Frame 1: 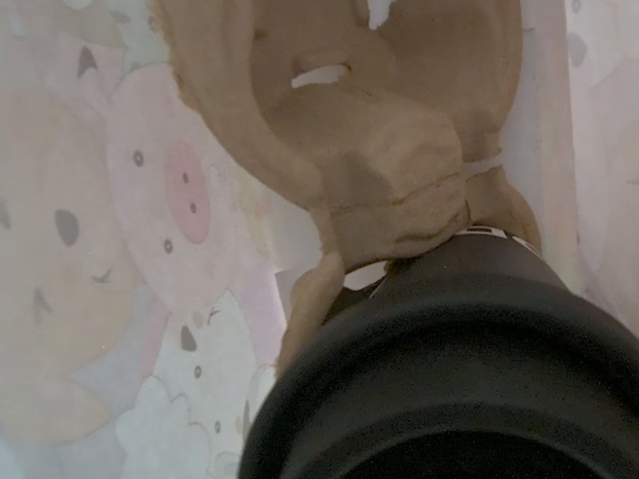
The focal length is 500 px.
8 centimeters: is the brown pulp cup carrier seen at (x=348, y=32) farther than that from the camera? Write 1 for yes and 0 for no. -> 1
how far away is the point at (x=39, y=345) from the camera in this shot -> 10.9 centimeters.
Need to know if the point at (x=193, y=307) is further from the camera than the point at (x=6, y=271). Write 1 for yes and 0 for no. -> 1
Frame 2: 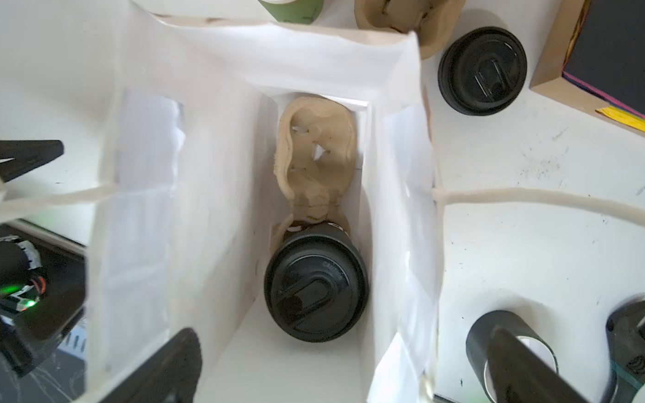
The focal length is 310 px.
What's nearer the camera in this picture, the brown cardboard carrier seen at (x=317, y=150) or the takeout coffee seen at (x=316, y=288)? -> The takeout coffee.
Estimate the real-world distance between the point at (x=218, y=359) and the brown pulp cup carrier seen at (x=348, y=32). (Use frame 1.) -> 10.0 centimeters.
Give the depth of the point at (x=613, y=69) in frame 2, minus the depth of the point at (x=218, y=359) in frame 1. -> 11.8 centimeters.
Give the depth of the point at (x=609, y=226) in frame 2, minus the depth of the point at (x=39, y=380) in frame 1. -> 24.7 centimeters.
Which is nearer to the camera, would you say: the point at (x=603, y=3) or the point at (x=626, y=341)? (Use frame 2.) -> The point at (x=603, y=3).
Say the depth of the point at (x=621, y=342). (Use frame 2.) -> 35.9 centimeters.
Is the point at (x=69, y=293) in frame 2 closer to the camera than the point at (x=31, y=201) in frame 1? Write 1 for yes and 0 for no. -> 0
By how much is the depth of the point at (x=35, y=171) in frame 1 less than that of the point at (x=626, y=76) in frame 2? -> 16.8 centimeters.
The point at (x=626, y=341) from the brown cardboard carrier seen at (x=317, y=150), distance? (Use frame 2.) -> 41.8 centimeters.
